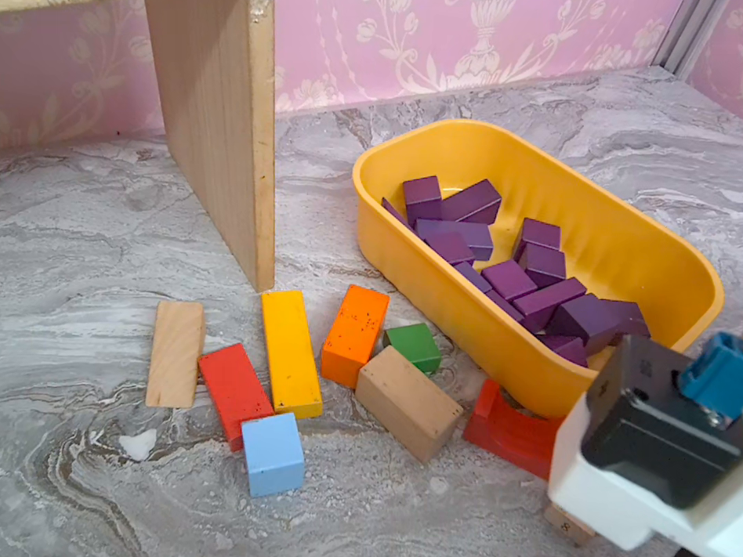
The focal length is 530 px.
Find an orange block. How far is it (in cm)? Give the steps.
Location: (364, 306)
Opposite edges: (334, 381), (373, 291)
Size in the image = √((373 - 334)² + (381 - 291)²) = 98 px
Real size ≈ 6.4 cm
Distance = focal length × real size / size in the image = 530 × 6.4 / 98 = 34.6 cm
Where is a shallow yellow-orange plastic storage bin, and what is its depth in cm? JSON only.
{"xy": [631, 260], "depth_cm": 39.8}
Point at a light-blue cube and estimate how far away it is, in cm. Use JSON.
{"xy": [270, 436], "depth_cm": 28.8}
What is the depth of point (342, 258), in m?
0.428
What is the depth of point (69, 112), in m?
0.517
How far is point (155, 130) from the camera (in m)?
0.531
